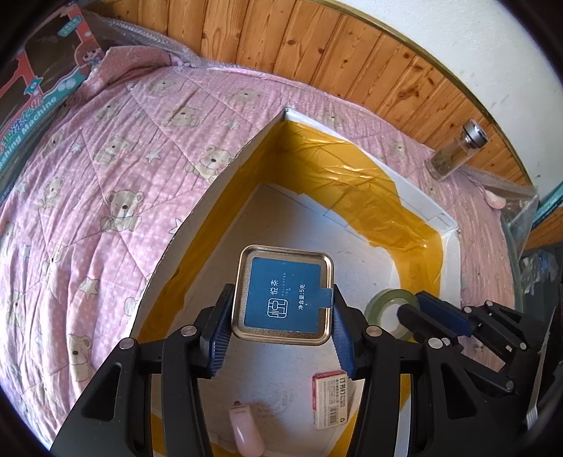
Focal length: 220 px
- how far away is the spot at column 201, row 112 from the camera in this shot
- 0.306 m
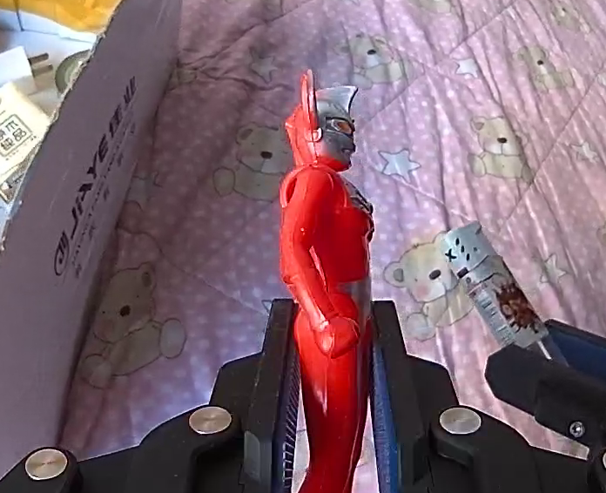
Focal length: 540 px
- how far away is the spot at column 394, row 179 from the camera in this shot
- 0.342 m
